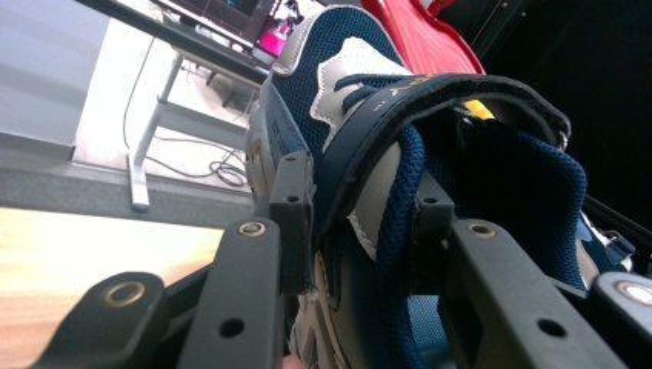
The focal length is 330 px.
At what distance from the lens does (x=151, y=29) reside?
87.1 centimetres

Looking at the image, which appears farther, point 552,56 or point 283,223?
point 552,56

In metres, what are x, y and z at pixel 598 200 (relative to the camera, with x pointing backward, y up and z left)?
(-1.157, -0.056, -0.955)

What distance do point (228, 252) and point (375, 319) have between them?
0.041 meters

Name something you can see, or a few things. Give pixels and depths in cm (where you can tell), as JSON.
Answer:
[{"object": "red panel", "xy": [415, 29]}, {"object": "wooden worktop", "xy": [85, 246], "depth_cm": 39.2}]

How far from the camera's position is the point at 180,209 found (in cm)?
160.4

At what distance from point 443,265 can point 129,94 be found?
6.419 feet

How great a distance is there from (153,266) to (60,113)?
1.332 metres

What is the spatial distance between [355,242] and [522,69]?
1.639 metres

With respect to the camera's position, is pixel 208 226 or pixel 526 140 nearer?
pixel 526 140

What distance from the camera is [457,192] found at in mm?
132

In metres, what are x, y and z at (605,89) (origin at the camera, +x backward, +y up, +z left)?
(-1.208, 0.346, -1.019)

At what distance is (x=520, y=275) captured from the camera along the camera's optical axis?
60 mm

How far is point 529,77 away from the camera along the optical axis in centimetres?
139.3

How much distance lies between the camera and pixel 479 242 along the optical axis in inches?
2.78

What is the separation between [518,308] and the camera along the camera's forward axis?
0.054m

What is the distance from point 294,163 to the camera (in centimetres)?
10.0

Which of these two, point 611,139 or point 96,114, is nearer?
point 611,139
